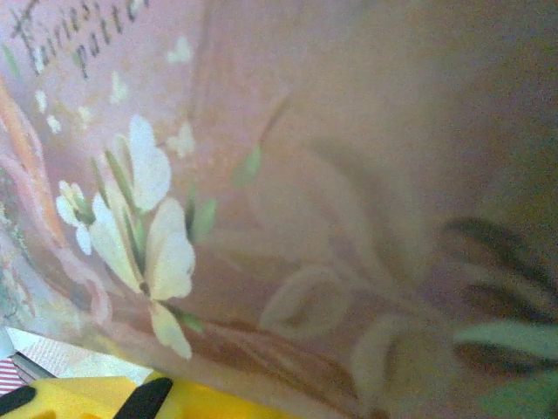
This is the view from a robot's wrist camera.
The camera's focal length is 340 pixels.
**Question:** What depth would a depth sensor at the camera report for the spot at pixel 30,396?
A) 18.1 cm B) 9.8 cm
**Answer:** B

